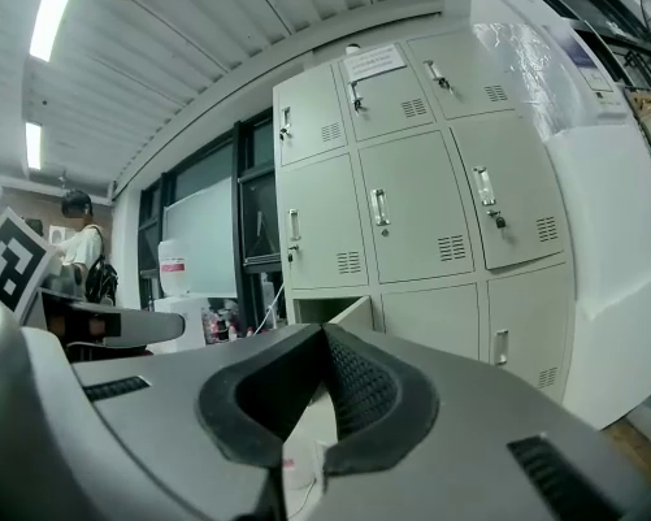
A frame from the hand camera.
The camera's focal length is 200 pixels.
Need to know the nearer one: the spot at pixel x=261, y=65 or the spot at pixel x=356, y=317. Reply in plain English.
In the depth comparison of the spot at pixel x=261, y=65 and the spot at pixel x=356, y=317, the closer one is the spot at pixel x=356, y=317.
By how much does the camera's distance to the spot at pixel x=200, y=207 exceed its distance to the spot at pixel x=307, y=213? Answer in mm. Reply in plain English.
The spot at pixel x=200, y=207 is more remote from the camera than the spot at pixel x=307, y=213 by 1354 mm.
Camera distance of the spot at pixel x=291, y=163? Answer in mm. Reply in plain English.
Measured from the camera, the spot at pixel x=291, y=163 is 652 mm away.
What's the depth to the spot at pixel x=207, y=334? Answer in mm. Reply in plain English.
The spot at pixel x=207, y=334 has a depth from the camera of 1619 mm.
